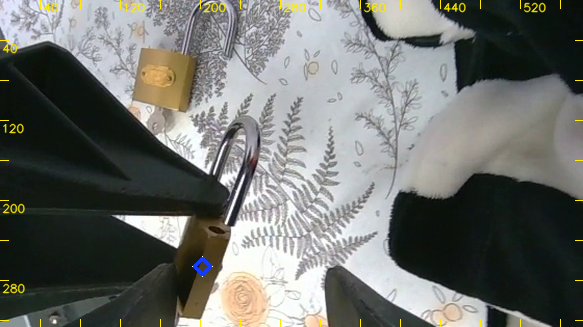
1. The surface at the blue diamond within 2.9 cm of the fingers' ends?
yes
